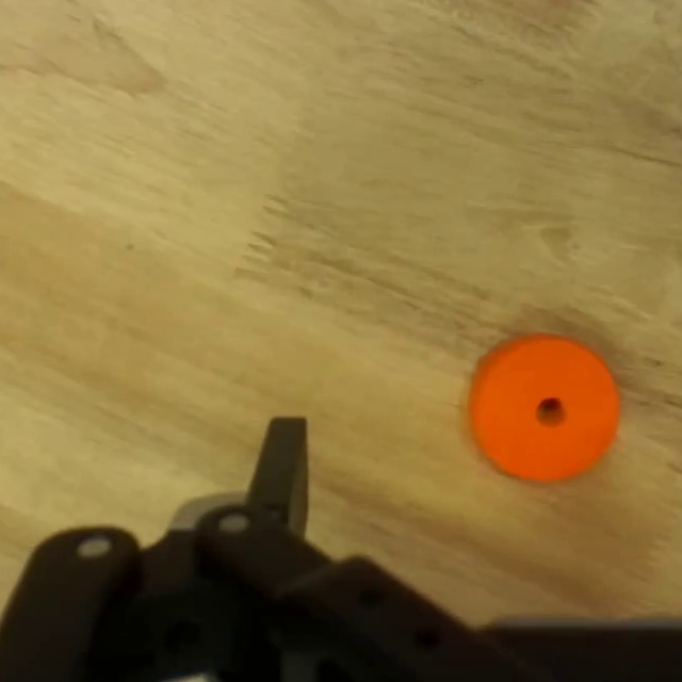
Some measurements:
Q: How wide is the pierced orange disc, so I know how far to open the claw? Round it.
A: 4 cm
